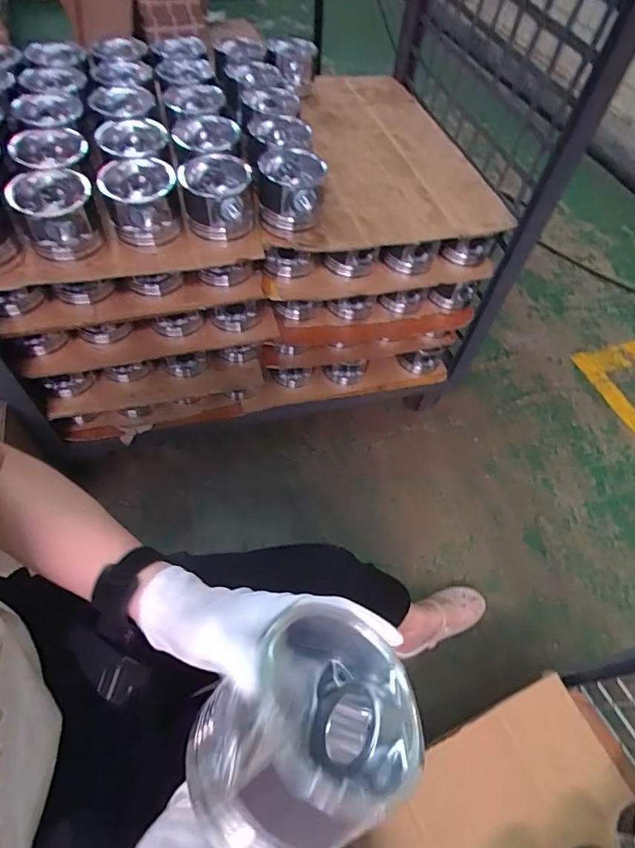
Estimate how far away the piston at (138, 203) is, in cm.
75.9
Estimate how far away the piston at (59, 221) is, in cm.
71.6
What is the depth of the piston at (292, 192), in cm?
80.7
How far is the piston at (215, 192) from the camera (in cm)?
77.5
